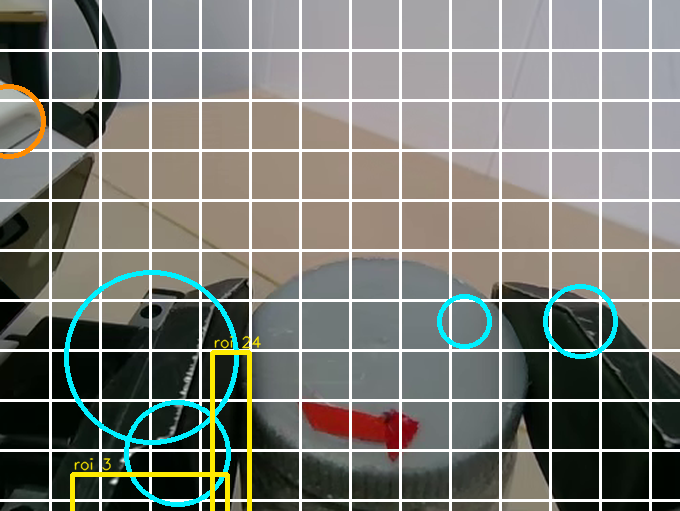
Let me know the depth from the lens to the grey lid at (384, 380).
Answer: 7.9 cm
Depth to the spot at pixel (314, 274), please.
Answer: 9.9 cm
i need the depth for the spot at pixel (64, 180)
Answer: 10.5 cm
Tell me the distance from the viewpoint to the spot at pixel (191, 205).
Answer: 44.5 cm
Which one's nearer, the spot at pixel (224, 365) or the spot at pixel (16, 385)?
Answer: the spot at pixel (224, 365)
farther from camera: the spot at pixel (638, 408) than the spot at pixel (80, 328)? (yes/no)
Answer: no
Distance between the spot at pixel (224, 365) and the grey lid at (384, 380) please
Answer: 2.3 cm
